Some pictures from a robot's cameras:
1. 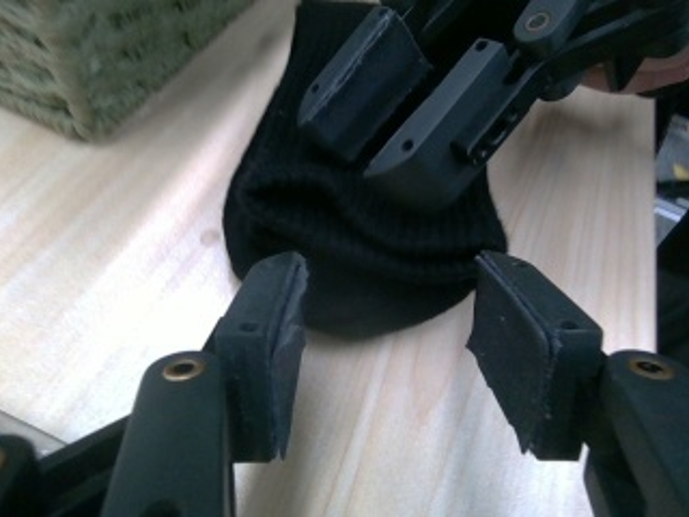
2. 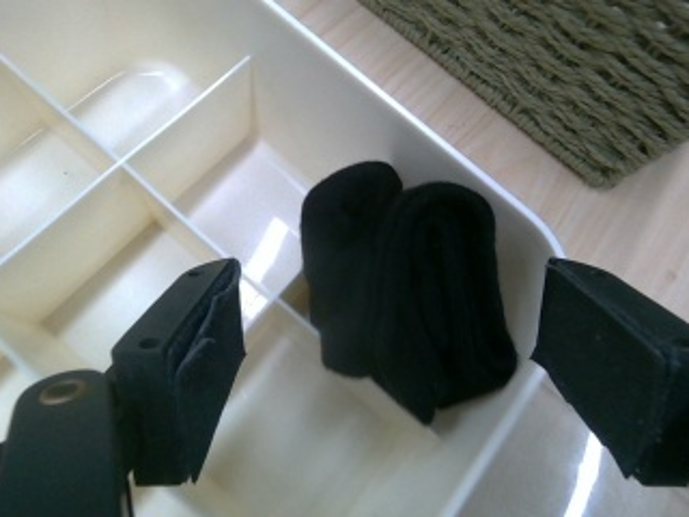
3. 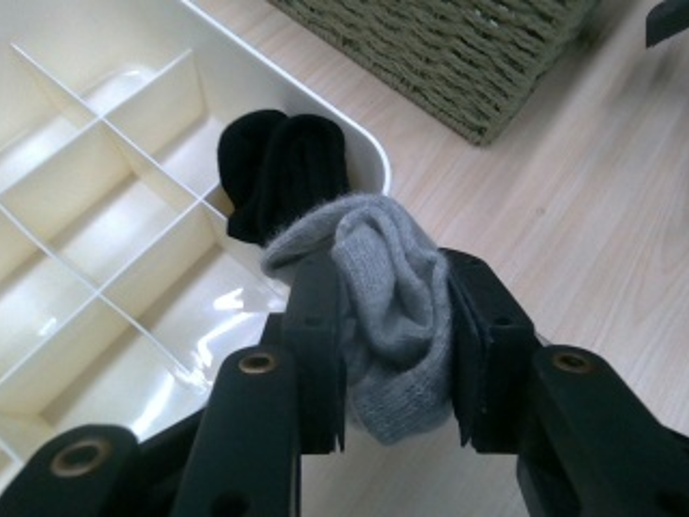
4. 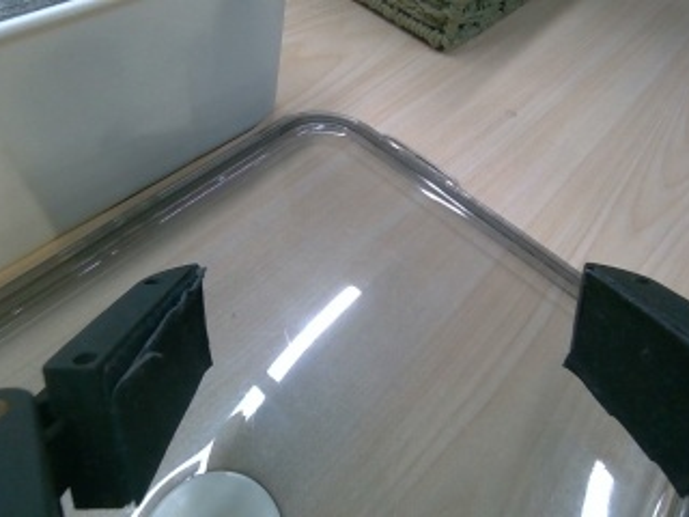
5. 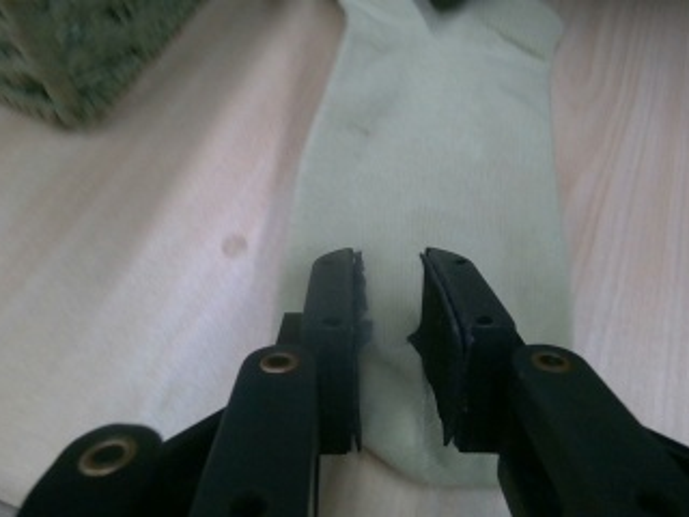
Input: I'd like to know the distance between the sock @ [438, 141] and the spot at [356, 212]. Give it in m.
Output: 0.04 metres
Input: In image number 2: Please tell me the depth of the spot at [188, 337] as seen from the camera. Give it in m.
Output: Around 0.07 metres.
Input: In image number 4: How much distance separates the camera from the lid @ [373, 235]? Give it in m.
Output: Estimated at 0.18 metres.
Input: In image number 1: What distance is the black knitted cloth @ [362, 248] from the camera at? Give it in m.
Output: The depth is 0.12 metres.
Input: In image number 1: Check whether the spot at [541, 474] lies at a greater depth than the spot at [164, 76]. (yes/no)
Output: No.
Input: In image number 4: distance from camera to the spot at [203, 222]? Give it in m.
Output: Roughly 0.17 metres from the viewpoint.
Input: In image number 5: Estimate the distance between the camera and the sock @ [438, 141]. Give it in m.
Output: Somewhere near 0.13 metres.
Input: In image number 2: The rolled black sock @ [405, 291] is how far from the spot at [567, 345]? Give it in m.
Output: 0.05 metres
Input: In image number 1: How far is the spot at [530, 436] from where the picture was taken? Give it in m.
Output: Depth: 0.08 metres.
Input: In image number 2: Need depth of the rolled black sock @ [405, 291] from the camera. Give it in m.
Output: Looks like 0.13 metres.
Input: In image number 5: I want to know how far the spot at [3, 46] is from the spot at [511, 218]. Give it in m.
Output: Best guess: 0.13 metres.
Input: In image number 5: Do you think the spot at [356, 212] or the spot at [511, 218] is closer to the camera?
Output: The spot at [356, 212] is the nearer one.
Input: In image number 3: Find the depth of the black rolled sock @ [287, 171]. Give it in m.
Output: Estimated at 0.19 metres.
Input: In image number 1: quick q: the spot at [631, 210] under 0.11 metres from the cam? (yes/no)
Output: No.
